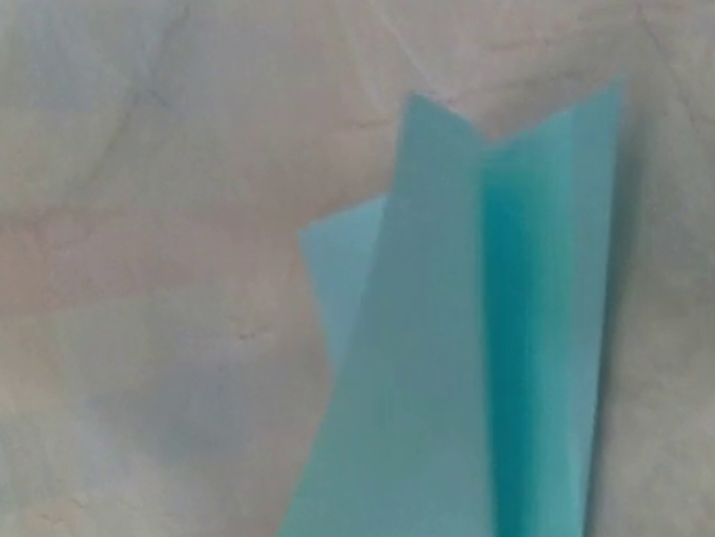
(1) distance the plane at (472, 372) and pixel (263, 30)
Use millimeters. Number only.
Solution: 94
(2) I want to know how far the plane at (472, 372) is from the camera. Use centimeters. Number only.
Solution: 14.1
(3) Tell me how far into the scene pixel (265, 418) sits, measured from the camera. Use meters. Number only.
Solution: 0.209
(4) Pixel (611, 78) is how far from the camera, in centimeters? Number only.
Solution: 12.2
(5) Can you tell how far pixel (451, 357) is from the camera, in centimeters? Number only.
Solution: 14.1
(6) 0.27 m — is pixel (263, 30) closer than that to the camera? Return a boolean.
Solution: true
